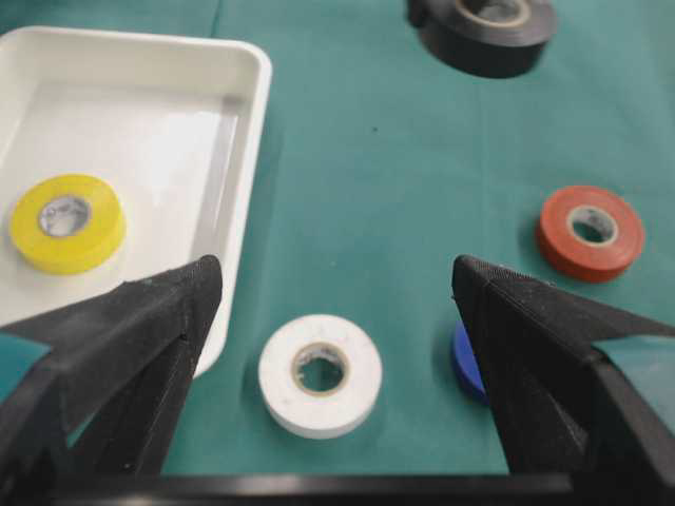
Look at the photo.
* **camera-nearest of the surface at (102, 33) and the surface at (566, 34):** the surface at (102, 33)
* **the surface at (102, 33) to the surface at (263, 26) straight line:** 14cm
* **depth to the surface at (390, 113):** 56cm
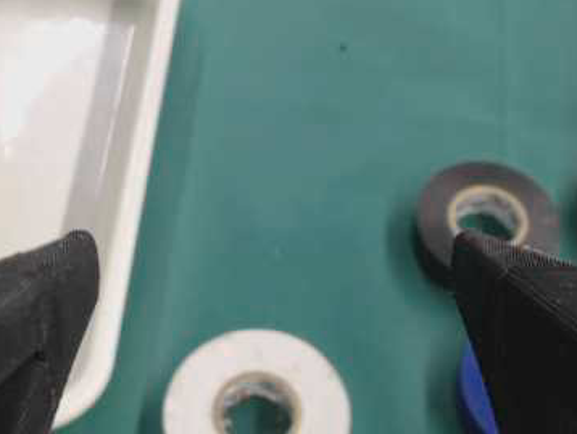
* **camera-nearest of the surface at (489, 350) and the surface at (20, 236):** the surface at (489, 350)
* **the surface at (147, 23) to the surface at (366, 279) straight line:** 17cm
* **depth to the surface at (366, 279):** 47cm
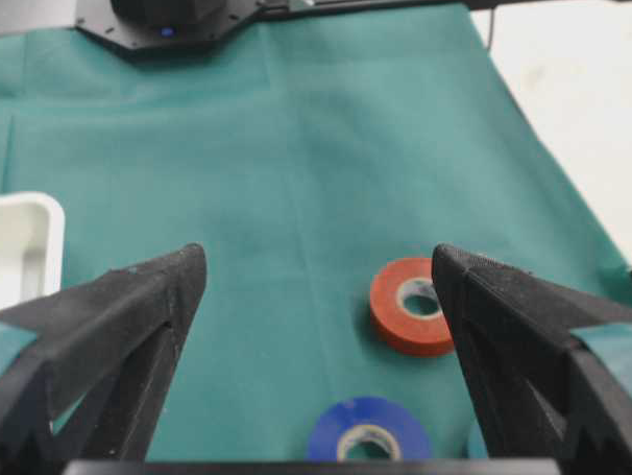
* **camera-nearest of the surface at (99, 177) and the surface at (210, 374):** the surface at (210, 374)
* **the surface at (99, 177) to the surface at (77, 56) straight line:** 19cm
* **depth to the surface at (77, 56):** 68cm
